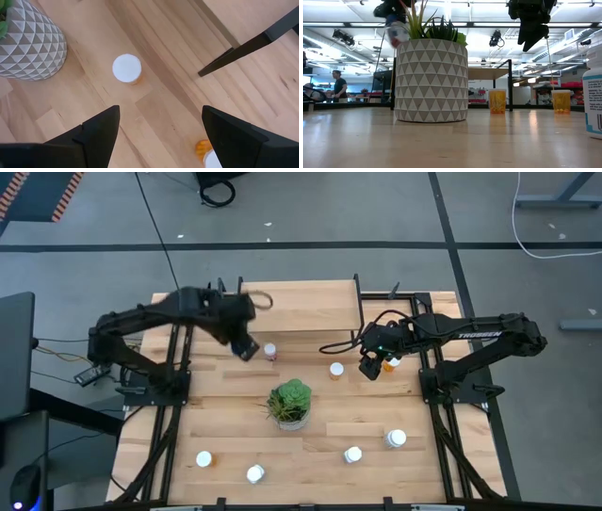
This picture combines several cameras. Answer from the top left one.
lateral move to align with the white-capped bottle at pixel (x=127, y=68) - 4cm to the left
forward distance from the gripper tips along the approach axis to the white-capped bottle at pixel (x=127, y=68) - 13cm
